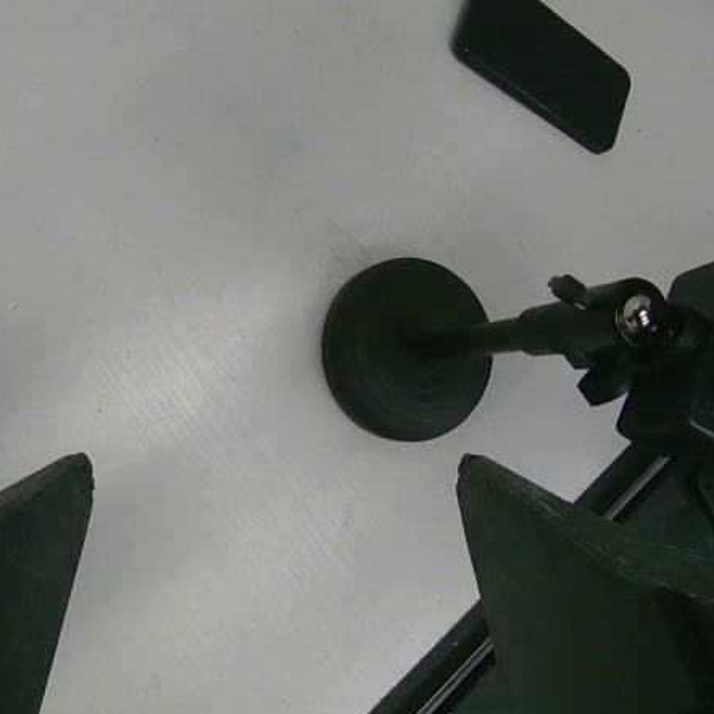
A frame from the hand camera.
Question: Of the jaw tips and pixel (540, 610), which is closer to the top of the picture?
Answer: the jaw tips

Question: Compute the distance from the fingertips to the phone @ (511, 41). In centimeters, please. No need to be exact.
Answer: about 42 cm

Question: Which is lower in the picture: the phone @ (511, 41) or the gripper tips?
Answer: the gripper tips

